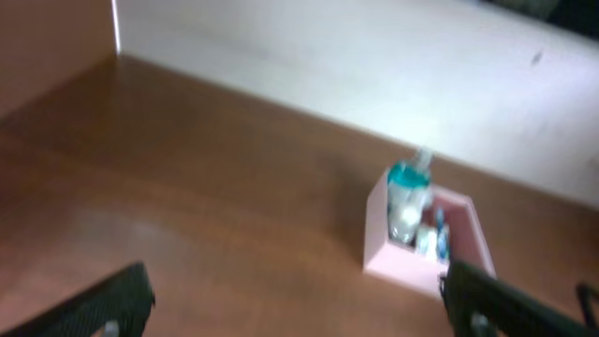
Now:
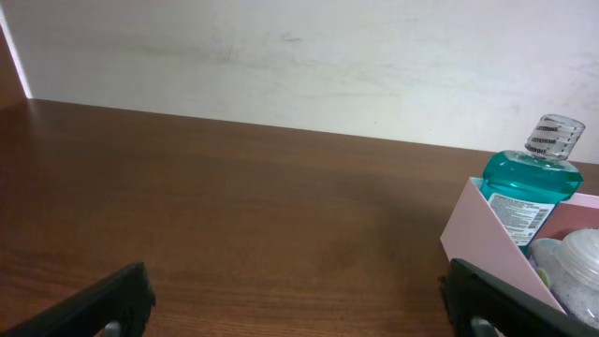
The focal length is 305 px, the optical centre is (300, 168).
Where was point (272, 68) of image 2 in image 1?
[292, 68]
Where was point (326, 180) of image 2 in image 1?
[312, 153]
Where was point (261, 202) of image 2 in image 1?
[272, 160]
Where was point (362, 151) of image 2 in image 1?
[341, 136]
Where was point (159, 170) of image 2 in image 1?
[212, 128]
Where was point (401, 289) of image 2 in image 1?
[336, 218]
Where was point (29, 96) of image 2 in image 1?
[118, 51]
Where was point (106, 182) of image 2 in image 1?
[183, 131]
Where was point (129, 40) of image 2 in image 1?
[197, 28]
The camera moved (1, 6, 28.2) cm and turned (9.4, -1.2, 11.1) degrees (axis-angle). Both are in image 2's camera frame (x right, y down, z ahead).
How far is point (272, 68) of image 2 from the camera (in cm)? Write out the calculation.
In image 1: (292, 68)
Lens distortion: small
With the camera's turn undone = (292, 68) rotated by (-9.4, 1.2, -11.1) degrees = (285, 123)
Disparity in y = 123 - 68 = 55 px
Pixels from centre = 123 - 168 = -45 px
Depth = (focal length * move down - pixels from centre * move ahead) / disparity = (305 * 6 - (-45) * 28.2) / 55 = (1830 - (-1269)) / 55 = 3099 / 55 = 56.3 cm
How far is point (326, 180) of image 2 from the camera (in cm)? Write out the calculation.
In image 1: (312, 153)
Lens distortion: small
With the camera's turn undone = (312, 153) rotated by (-9.4, 1.2, -11.1) degrees = (320, 200)
Disparity in y = 200 - 180 = 20 px
Pixels from centre = 200 - 168 = 32 px
Depth = (focal length * move down - pixels from centre * move ahead) / disparity = (305 * 6 - 32 * 28.2) / 20 = (1830 - 902.4) / 20 = 927.6 / 20 = 46.4 cm
